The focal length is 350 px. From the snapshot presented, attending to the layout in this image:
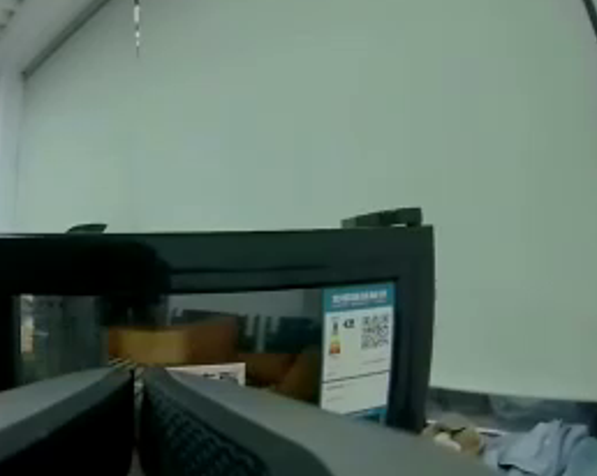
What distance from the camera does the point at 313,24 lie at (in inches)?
43.90

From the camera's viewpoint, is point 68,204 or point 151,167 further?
point 68,204

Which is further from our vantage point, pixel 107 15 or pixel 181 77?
pixel 107 15

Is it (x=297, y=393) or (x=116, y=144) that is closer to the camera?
(x=297, y=393)

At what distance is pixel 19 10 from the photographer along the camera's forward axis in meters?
1.78

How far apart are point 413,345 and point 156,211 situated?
1.40 metres

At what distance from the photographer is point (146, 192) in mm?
1526

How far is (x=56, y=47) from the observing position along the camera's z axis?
1966mm

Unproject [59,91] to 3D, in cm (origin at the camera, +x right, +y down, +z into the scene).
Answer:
(-163.6, -107.2, 193.8)

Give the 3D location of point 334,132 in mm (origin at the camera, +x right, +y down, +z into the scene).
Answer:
(122, -323, 1119)

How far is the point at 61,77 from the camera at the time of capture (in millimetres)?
1928

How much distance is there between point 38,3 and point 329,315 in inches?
110.53

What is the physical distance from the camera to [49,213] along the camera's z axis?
199.6 cm

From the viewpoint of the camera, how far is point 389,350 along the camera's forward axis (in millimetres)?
324

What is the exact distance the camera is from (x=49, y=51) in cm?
202.5

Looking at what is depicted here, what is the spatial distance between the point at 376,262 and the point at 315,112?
36.46 inches

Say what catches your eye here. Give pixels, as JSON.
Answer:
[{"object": "fridge", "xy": [193, 273]}]

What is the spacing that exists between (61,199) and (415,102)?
208.7 centimetres
